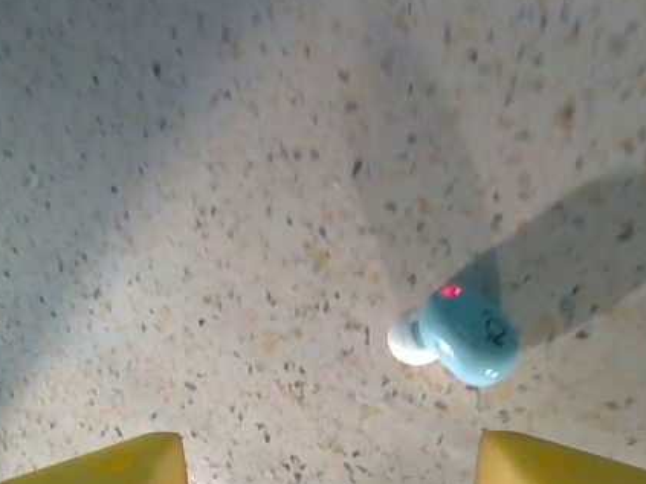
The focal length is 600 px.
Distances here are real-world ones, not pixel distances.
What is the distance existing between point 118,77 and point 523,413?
148 mm

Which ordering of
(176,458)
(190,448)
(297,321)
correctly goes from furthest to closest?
(190,448) > (297,321) > (176,458)

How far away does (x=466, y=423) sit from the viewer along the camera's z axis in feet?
0.427

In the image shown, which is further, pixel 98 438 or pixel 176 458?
pixel 98 438

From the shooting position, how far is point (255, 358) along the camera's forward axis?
0.526 feet

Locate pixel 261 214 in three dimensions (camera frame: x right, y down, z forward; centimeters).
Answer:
(-1.6, -0.7, 15.7)

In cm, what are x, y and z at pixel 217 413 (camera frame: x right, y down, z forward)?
(-3.0, 4.8, 16.9)

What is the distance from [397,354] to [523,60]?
0.068 meters

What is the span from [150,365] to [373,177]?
94mm

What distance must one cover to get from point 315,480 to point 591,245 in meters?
0.089

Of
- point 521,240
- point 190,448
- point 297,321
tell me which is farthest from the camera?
point 190,448

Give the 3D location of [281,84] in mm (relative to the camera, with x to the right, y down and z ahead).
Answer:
(-10, -40, 151)

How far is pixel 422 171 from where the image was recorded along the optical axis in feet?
0.434

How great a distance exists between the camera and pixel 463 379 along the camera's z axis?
118mm

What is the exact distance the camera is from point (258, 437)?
0.531 ft

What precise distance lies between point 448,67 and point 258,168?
55 millimetres

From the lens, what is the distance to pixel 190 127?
0.553 feet

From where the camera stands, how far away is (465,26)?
0.411 feet

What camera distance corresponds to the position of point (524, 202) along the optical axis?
0.397 feet

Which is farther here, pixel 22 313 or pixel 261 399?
pixel 22 313

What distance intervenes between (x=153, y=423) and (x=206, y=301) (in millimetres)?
47

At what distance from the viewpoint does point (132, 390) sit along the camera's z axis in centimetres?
18.8

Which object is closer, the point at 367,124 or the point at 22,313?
the point at 367,124
